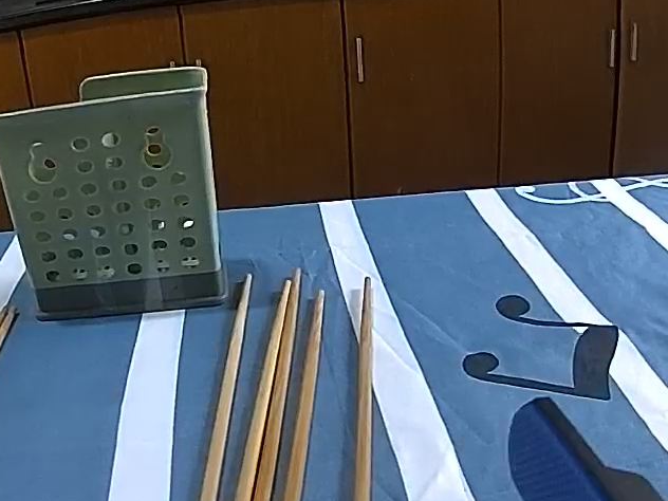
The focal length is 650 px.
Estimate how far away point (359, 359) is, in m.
0.343
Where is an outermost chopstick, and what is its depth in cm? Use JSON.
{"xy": [236, 339], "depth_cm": 36.6}
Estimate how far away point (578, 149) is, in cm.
162.6
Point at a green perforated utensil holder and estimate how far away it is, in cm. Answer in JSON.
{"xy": [107, 182], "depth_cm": 37.4}
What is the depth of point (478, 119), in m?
1.571
